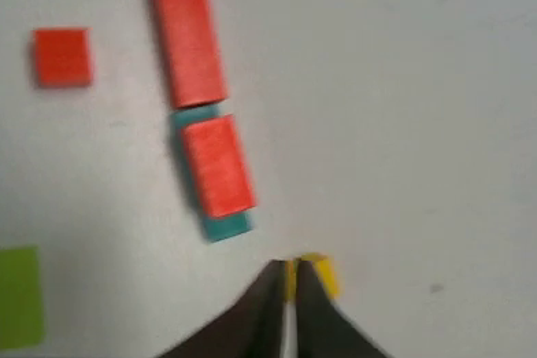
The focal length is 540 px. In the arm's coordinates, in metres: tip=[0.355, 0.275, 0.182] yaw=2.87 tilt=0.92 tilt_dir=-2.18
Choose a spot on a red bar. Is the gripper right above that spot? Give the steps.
Red bar: at (189, 40)
Where the gripper would land: (184, 231)
Offset right in the picture: about -0.002 m
Offset up in the picture: about 0.102 m
Picture right, in the arm's axes = (cos(yaw), sin(yaw)) = (cos(2.87), sin(2.87)) = (-0.963, 0.268)
Picture up, in the arm's axes = (-sin(yaw), cos(yaw)) = (-0.268, -0.963)
Move = offset right * picture right + offset up * picture up = -0.002 * (-0.963, 0.268) + 0.102 * (-0.268, -0.963) = (-0.025, -0.099) m
Target = tip + move = (0.355, 0.275) + (-0.025, -0.099) = (0.330, 0.176) m
Length of the move = sqrt((-0.025)^2 + (-0.099)^2) = 0.102 m
Lined up (within 0.02 m)? 0.102 >= 0.02, so no
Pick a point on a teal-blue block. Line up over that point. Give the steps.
Teal-blue block: at (234, 225)
Where the gripper would land: (184, 231)
Offset right in the picture: about 0.026 m
Offset up in the picture: about 0.004 m
Picture right, in the arm's axes = (cos(yaw), sin(yaw)) = (cos(2.87), sin(2.87)) = (-0.963, 0.268)
Picture up, in the arm's axes = (-sin(yaw), cos(yaw)) = (-0.268, -0.963)
Move = offset right * picture right + offset up * picture up = 0.026 * (-0.963, 0.268) + 0.004 * (-0.268, -0.963) = (-0.026, 0.003) m
Target = tip + move = (0.355, 0.275) + (-0.026, 0.003) = (0.329, 0.278) m
Length of the move = sqrt((-0.026)^2 + 0.003^2) = 0.026 m
Lined up before moving (within 0.02 m)? 0.026 >= 0.02, so no
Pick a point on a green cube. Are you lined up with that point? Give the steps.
Green cube: at (8, 270)
Where the gripper would land: (184, 231)
Offset right in the picture: about -0.090 m
Offset up in the picture: about -0.018 m
Picture right, in the arm's axes = (cos(yaw), sin(yaw)) = (cos(2.87), sin(2.87)) = (-0.963, 0.268)
Picture up, in the arm's axes = (-sin(yaw), cos(yaw)) = (-0.268, -0.963)
Move = offset right * picture right + offset up * picture up = -0.090 * (-0.963, 0.268) + (-0.018) * (-0.268, -0.963) = (0.091, -0.007) m
Target = tip + move = (0.355, 0.275) + (0.091, -0.007) = (0.446, 0.268) m
Length of the move = sqrt(0.091^2 + (-0.007)^2) = 0.091 m
Lined up (within 0.02 m)? 0.091 >= 0.02, so no
